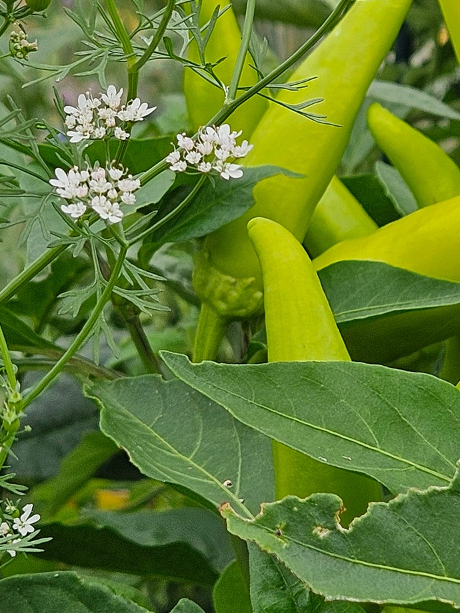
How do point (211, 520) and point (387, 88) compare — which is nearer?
point (211, 520)

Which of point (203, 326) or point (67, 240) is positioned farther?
point (203, 326)

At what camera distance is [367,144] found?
72 centimetres

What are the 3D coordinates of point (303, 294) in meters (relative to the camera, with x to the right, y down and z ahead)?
(0.02, 0.00, 0.37)

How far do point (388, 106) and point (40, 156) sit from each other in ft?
1.11

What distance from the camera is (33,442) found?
25.6 inches

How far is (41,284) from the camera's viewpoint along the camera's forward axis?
54 centimetres

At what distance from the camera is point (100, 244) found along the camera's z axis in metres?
0.38

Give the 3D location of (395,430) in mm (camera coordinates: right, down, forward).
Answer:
(46, 34, 332)

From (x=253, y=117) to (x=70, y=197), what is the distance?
0.15 metres

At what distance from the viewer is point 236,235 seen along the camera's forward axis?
44 centimetres

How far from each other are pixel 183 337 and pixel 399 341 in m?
0.26

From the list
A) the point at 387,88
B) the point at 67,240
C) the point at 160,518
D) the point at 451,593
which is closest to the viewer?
the point at 451,593

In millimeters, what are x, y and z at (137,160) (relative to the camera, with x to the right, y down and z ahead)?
(-35, -56, 456)

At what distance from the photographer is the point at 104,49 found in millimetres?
365

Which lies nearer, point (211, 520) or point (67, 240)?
point (67, 240)

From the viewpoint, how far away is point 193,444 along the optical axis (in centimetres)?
40

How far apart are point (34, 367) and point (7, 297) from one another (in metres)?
0.13

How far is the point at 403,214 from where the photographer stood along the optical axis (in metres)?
0.54

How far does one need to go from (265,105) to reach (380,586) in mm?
238

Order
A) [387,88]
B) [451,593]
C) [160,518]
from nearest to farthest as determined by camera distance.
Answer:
[451,593], [160,518], [387,88]

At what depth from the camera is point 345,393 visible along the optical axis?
0.33 m

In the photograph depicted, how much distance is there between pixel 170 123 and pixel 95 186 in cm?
40
